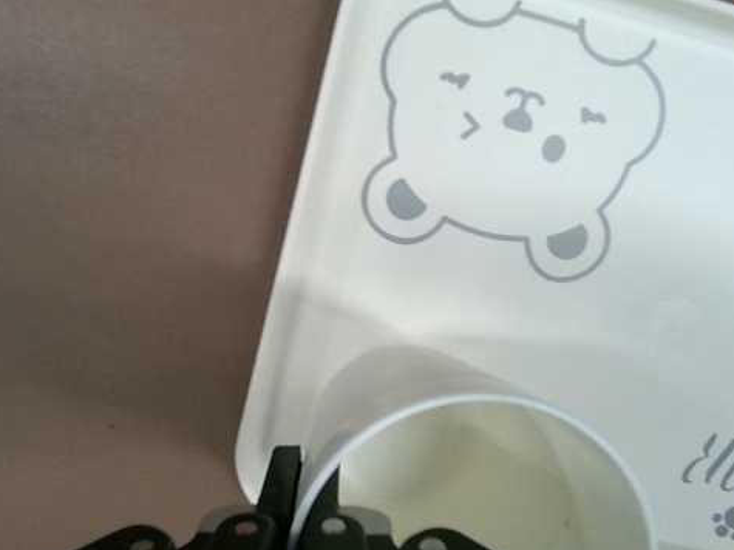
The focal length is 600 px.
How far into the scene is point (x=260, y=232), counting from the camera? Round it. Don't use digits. twenty-two centimetres
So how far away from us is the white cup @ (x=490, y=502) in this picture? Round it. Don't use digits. nineteen centimetres
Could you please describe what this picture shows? A black gripper holds the rim of a white cup over a white tray printed with a grey cartoon bear, on a brown surface.
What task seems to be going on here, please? The gripper seems to be picking up or placing a cup.
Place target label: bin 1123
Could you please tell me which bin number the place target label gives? Bin 1123
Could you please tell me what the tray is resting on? A brown surface
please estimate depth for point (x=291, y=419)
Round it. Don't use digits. twenty-three centimetres
